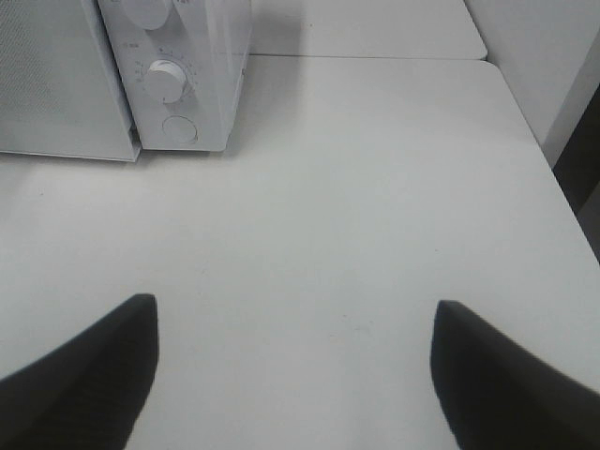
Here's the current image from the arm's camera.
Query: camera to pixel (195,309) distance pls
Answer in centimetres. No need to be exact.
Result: 39 cm
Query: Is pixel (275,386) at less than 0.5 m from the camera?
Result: yes
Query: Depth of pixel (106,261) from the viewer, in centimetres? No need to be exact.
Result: 43 cm
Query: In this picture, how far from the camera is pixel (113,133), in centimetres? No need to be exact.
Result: 49 cm
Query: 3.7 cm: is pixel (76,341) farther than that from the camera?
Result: yes
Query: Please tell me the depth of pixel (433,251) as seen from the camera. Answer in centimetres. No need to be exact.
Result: 44 cm
